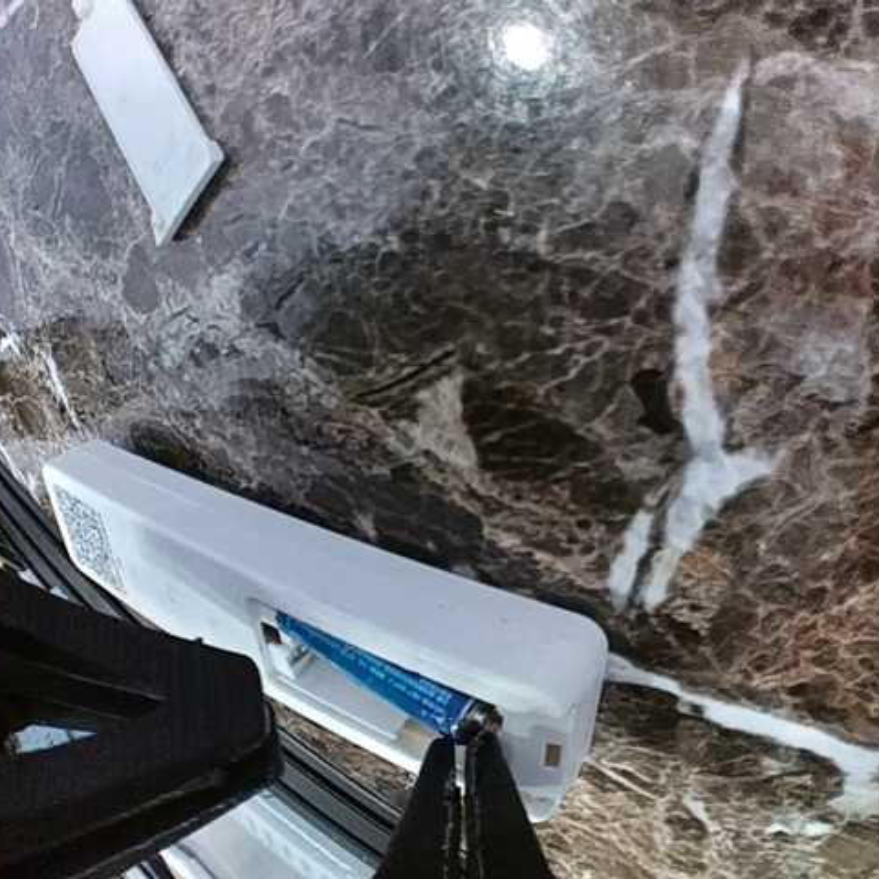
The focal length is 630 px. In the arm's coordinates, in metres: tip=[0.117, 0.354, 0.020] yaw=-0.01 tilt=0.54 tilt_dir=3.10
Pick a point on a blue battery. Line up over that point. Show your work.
Blue battery: at (372, 682)
Where the gripper would land: (516, 687)
Offset right in the image ≈ -0.016 m
Offset up in the image ≈ 0.011 m
Image right, in the arm's axes = (cos(yaw), sin(yaw)) = (cos(-0.01), sin(-0.01)) = (1.000, -0.010)
Image up, in the arm's axes = (-sin(yaw), cos(yaw)) = (0.010, 1.000)
Move = offset right × image right + offset up × image up = -0.016 × (1.000, -0.010) + 0.011 × (0.010, 1.000) = (-0.016, 0.011) m
New position = tip + move = (0.117, 0.354) + (-0.016, 0.011) = (0.101, 0.365) m
Length of the move = √((-0.016)² + 0.011²) = 0.019 m
Already lined up (within 0.02 m)? 0.019 < 0.02, so yes
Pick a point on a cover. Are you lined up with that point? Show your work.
Cover: at (149, 114)
Where the gripper would land: (516, 687)
Offset right in the image ≈ -0.082 m
Offset up in the image ≈ 0.103 m
Image right, in the arm's axes = (cos(yaw), sin(yaw)) = (cos(-0.01), sin(-0.01)) = (1.000, -0.010)
Image up, in the arm's axes = (-sin(yaw), cos(yaw)) = (0.010, 1.000)
Move = offset right × image right + offset up × image up = -0.082 × (1.000, -0.010) + 0.103 × (0.010, 1.000) = (-0.081, 0.104) m
New position = tip + move = (0.117, 0.354) + (-0.081, 0.104) = (0.036, 0.458) m
Length of the move = √((-0.081)² + 0.104²) = 0.132 m
Lined up (within 0.02 m)? 0.132 ≥ 0.02, so no
